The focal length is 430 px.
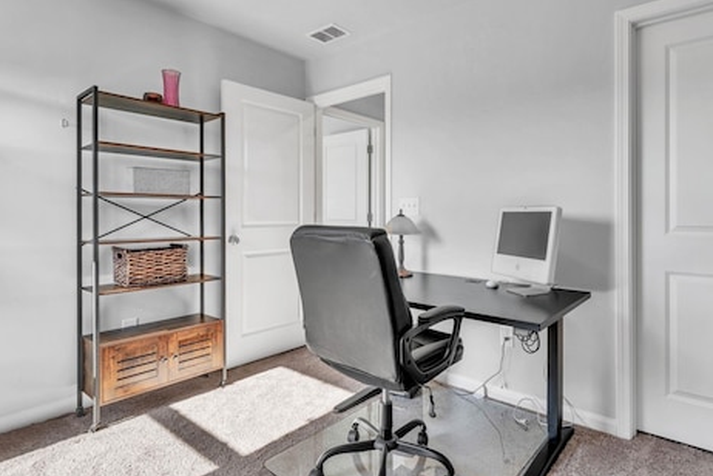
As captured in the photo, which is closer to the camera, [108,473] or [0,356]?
[108,473]

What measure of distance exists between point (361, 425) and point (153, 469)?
38.1 inches

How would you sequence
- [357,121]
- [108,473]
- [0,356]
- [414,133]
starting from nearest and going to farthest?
[108,473]
[0,356]
[414,133]
[357,121]

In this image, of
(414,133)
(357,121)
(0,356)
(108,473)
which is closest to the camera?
(108,473)

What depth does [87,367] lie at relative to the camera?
2583 millimetres

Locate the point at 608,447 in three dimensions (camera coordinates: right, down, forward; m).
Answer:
(1.22, 1.01, 2.01)

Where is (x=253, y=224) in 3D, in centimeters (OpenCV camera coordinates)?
(-75, -10, 331)

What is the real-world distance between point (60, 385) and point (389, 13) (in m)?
2.99

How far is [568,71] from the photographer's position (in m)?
2.22

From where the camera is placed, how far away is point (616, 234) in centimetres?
207

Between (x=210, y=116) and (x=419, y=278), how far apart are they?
5.58ft

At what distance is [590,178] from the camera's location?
2158 millimetres

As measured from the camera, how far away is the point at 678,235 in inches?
77.4

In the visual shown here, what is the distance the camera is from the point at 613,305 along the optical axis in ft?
6.92

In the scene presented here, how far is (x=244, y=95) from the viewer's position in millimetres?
3198

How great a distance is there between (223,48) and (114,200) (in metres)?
1.35

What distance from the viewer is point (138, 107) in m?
2.70

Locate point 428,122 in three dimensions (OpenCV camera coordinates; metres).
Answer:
(0.50, -0.78, 2.88)

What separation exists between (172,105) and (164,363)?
153 cm

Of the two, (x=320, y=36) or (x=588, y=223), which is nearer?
(x=588, y=223)

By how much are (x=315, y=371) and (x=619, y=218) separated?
2.18m

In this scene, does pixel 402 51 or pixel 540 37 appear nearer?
pixel 540 37

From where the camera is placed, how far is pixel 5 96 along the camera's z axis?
7.77ft
